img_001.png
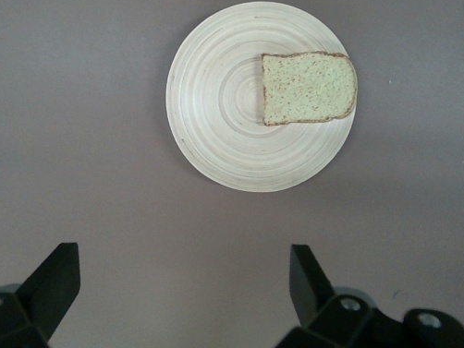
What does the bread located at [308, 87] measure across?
141 mm

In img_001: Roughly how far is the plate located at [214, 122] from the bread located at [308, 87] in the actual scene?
162 mm

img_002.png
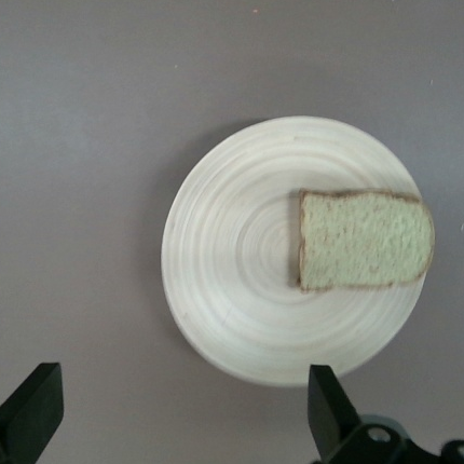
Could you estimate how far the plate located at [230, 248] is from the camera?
480 mm

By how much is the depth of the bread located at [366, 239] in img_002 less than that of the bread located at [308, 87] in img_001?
98 mm

